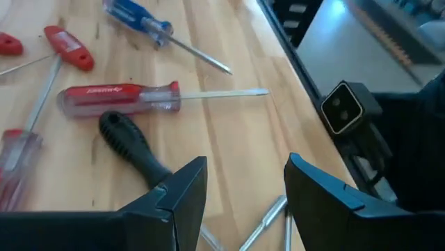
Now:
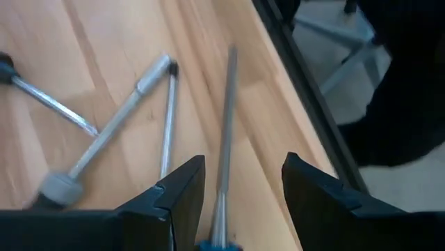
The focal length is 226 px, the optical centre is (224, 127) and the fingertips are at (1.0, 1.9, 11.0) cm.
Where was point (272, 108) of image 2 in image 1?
out of view
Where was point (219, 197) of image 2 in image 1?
out of view
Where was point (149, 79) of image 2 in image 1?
[273, 216]
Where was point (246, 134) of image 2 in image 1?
out of view
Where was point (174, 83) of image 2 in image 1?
[290, 221]
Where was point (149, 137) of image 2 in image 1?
out of view
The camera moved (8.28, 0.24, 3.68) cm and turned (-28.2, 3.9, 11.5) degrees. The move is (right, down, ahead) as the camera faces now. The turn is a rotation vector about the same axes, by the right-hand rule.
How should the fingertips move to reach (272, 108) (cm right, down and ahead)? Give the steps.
In image 1: out of view, so can't triangulate
Depth ≈ 17.9 cm
Right of the camera = (x − centre x) × depth ÷ focal length = (272 − 224) × 17.9 ÷ 226 = 3.8 cm
Down from the camera = (y − centre y) × depth ÷ focal length = (108 − 127) × 17.9 ÷ 226 = -1.5 cm
From the fingertips = (right, down, depth) − fingertips = (3.8, -1.5, 17.9) − (1.0, 1.9, 11.0) = (2.8, -3.4, 6.9) cm
Is that point where the fingertips would close? no
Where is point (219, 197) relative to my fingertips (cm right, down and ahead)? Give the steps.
In image 1: out of view, so can't triangulate
Depth ≈ 16.0 cm
Right of the camera = (x − centre x) × depth ÷ focal length = (219 − 224) × 16.0 ÷ 226 = -0.4 cm
Down from the camera = (y − centre y) × depth ÷ focal length = (197 − 127) × 16.0 ÷ 226 = 5.0 cm
From the fingertips = (right, down, depth) − fingertips = (-0.4, 5.0, 16.0) − (1.0, 1.9, 11.0) = (-1.4, 3.1, 5.0) cm
Is that point where the fingertips would close? no
